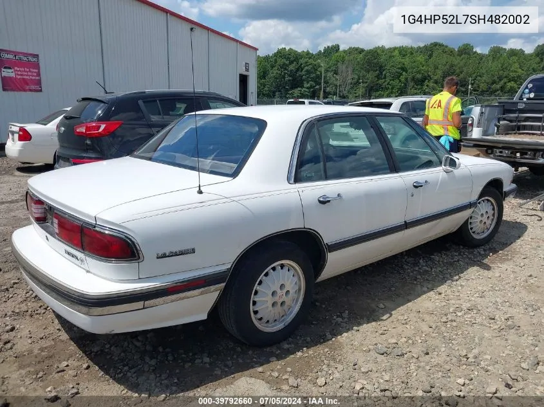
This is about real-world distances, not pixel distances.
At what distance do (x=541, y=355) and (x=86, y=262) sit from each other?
300 centimetres

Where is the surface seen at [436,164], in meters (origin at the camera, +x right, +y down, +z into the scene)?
(1.57, -0.37, 4.08)

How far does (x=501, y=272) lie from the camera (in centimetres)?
427

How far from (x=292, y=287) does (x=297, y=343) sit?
1.31 ft

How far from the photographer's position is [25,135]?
343 inches

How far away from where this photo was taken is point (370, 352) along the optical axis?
9.62ft

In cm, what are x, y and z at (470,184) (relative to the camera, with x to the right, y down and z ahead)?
(201, -20, 435)

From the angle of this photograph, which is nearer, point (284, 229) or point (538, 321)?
point (284, 229)

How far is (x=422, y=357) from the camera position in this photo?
9.48ft

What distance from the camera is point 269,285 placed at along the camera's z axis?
111 inches

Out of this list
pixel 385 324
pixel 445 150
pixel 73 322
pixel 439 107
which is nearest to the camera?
pixel 73 322

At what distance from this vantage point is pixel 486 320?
337 centimetres

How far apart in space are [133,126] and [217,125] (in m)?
2.93

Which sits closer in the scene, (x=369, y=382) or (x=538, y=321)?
(x=369, y=382)

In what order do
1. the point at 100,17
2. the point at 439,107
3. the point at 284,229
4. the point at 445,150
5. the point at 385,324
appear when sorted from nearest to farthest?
the point at 284,229 → the point at 385,324 → the point at 445,150 → the point at 439,107 → the point at 100,17

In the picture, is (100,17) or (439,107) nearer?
(439,107)

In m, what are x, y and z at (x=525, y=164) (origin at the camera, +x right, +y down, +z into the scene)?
(4.33, -0.66, 7.33)

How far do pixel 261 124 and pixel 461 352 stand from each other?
2114 mm

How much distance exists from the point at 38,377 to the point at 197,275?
1197 millimetres

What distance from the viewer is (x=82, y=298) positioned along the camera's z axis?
2248mm

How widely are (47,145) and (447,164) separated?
803 centimetres

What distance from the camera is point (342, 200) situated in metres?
3.10

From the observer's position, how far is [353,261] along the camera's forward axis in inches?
134
